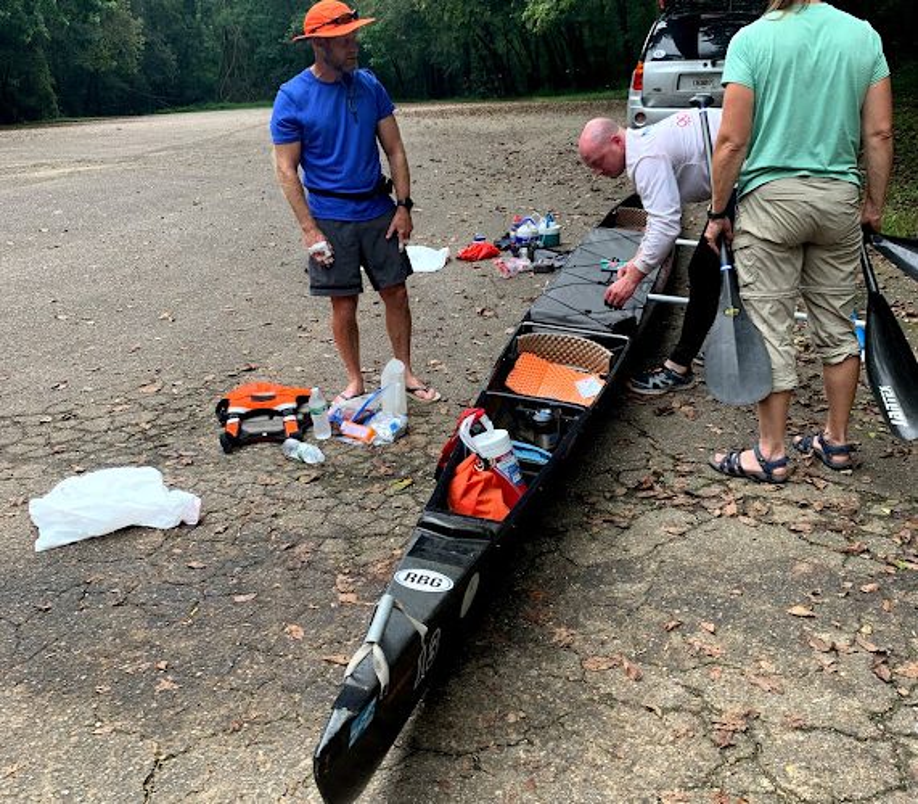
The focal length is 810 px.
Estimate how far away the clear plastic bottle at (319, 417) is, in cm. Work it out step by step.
Edges: (315, 387), (322, 440)
Physical size ≈ 32.4 cm
Apparent size = √((322 − 315)² + (440 − 387)²) = 53 px
Depth = focal length × physical size ÷ apparent size = 810 × 32.4 ÷ 53 = 495.2 cm
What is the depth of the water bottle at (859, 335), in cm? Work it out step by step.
Edges: (862, 318), (862, 361)
Physical size ≈ 27.2 cm
Apparent size = 361 − 318 = 43 px
Depth = focal length × physical size ÷ apparent size = 810 × 27.2 ÷ 43 = 512.4 cm
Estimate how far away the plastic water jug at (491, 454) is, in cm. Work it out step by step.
Edges: (458, 431), (524, 483)
Physical size ≈ 37.1 cm
Apparent size = √((524 − 458)² + (483 − 431)²) = 84 px
Depth = focal length × physical size ÷ apparent size = 810 × 37.1 ÷ 84 = 357.8 cm
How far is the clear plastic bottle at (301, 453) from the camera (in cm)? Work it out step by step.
Edges: (282, 445), (325, 459)
Physical size ≈ 25.7 cm
Apparent size = √((325 − 282)² + (459 − 445)²) = 45 px
Depth = focal length × physical size ÷ apparent size = 810 × 25.7 ÷ 45 = 462.6 cm
